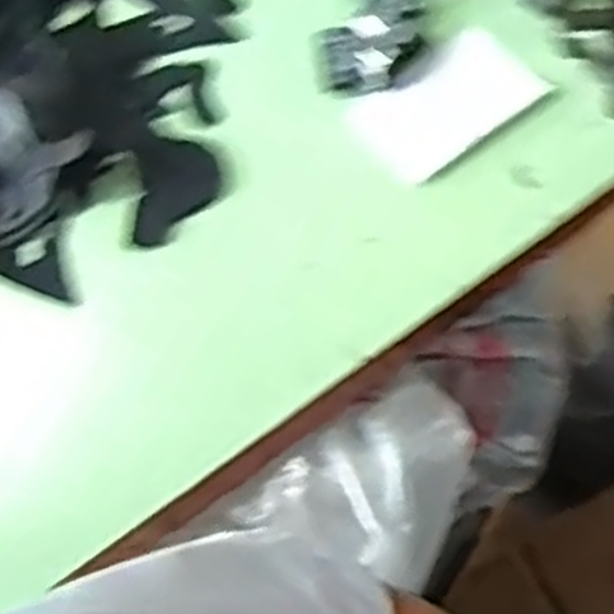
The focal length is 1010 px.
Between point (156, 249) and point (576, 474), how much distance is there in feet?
2.490

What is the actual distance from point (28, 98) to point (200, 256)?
21.2 centimetres

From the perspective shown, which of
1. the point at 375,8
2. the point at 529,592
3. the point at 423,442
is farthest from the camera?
the point at 529,592

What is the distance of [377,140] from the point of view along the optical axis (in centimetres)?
90.1

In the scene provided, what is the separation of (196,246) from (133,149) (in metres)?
0.109

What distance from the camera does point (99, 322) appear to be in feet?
2.901

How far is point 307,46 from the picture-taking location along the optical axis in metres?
0.932

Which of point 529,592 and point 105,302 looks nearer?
point 105,302

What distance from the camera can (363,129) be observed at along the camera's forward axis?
905 mm

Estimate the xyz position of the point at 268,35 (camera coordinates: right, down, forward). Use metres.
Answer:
(-0.037, -0.259, 0.948)

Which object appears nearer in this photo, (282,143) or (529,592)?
(282,143)

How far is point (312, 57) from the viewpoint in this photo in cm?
92.6

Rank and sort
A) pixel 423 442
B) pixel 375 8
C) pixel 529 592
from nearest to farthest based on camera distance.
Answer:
pixel 423 442 < pixel 375 8 < pixel 529 592

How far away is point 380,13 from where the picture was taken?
3.058 ft

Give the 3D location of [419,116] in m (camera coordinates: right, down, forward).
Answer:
(0.103, -0.174, 0.904)

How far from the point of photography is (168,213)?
35.66 inches

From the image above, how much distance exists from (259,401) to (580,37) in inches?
16.66

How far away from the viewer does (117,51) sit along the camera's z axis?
0.971 meters

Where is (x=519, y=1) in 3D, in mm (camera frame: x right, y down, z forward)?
(201, -289, 923)

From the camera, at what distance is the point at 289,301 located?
87.2 cm

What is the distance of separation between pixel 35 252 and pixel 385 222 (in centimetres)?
30.9

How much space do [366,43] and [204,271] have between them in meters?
0.258
